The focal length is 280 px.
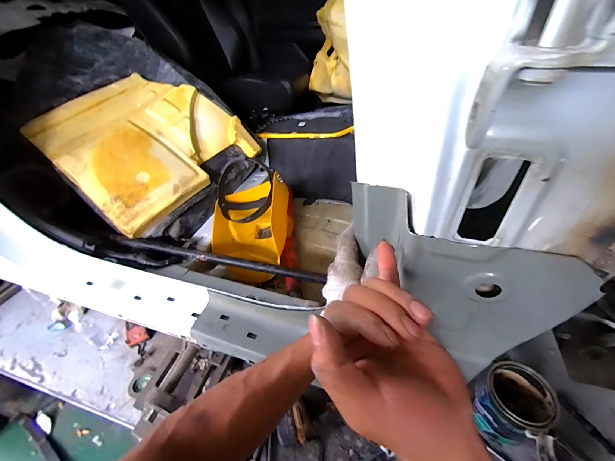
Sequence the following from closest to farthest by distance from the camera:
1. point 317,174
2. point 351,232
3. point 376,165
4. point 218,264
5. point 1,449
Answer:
point 376,165 → point 351,232 → point 218,264 → point 317,174 → point 1,449

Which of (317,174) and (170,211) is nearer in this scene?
(170,211)

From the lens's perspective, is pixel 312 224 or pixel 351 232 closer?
pixel 351 232

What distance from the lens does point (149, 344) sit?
1066mm

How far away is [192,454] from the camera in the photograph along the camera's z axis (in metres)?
0.28

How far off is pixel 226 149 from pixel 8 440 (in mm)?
1885

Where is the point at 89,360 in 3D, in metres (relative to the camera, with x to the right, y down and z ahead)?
(-0.823, 0.490, 1.055)

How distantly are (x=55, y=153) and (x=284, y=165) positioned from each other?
0.70 m

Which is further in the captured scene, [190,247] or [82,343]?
[82,343]

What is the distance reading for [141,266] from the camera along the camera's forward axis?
0.69 m

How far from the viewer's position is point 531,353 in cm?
94.2

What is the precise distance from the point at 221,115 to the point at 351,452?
1098 mm

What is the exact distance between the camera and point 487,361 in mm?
311

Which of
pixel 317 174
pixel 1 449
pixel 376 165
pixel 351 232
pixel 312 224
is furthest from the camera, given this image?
pixel 1 449

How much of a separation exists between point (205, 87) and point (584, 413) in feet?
5.12

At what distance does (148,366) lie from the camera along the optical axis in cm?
102.3

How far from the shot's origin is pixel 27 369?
1.04 metres

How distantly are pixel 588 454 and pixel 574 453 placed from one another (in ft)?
0.10

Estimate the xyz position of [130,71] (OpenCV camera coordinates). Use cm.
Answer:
(-60.8, -54.8, 95.9)

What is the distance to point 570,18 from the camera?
103mm

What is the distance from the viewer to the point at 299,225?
0.97m

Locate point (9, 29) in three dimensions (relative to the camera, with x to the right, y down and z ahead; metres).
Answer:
(-1.399, -0.943, 1.311)
